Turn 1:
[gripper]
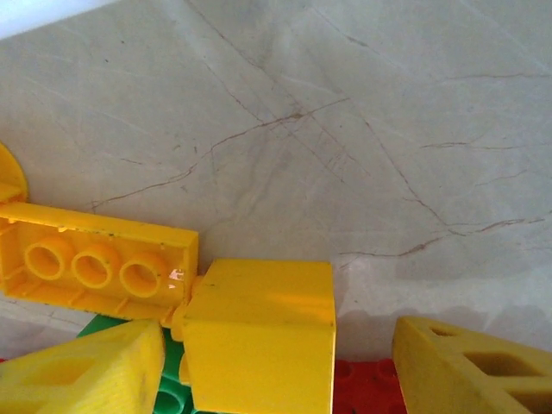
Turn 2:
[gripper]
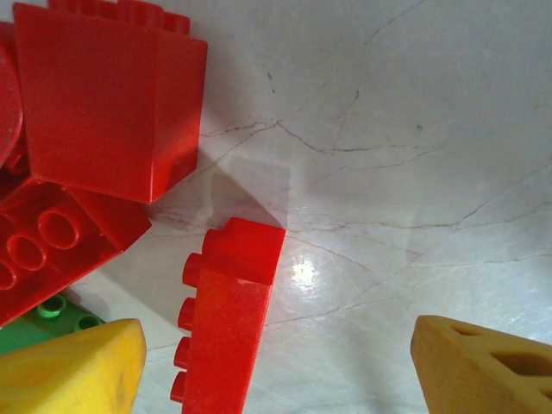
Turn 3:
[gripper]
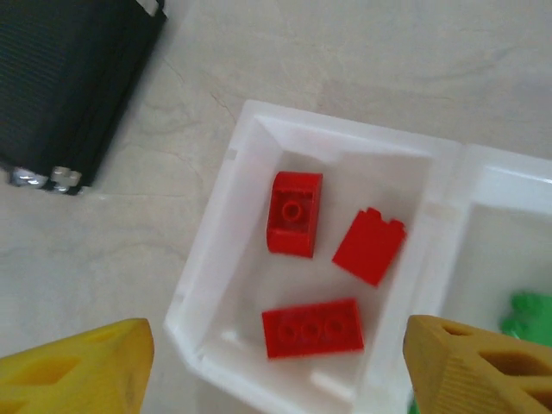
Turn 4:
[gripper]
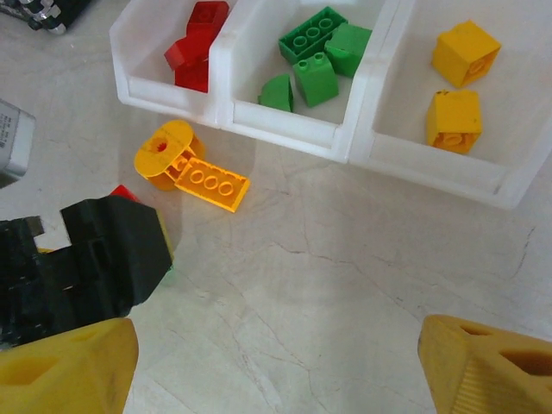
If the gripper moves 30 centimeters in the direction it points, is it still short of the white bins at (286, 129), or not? Nope.
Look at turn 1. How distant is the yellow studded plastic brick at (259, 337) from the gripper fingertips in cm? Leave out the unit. 1.2
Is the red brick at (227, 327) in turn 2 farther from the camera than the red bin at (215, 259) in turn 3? Nope.
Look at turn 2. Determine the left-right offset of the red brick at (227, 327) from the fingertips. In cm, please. left by 1.4
